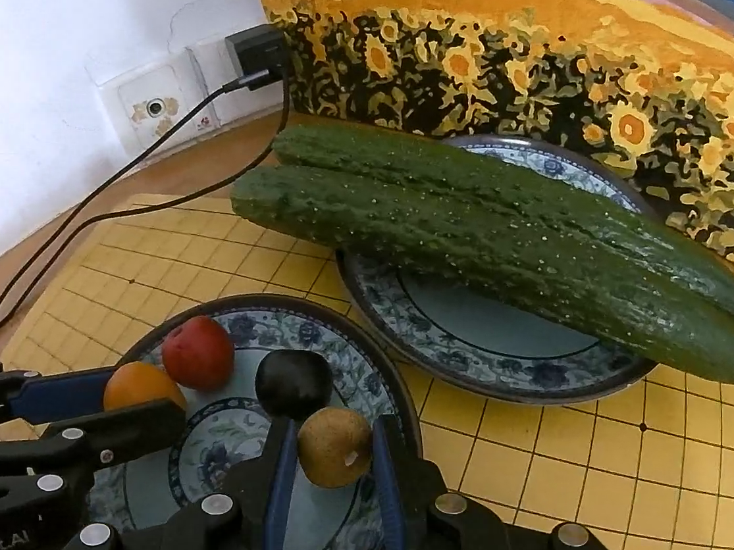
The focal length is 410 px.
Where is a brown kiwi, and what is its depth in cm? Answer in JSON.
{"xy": [333, 445], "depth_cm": 12.1}
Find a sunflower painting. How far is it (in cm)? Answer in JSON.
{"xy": [567, 13], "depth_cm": 13.6}
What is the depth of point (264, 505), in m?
0.077
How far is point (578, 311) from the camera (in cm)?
11.7
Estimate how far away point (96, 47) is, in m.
0.235
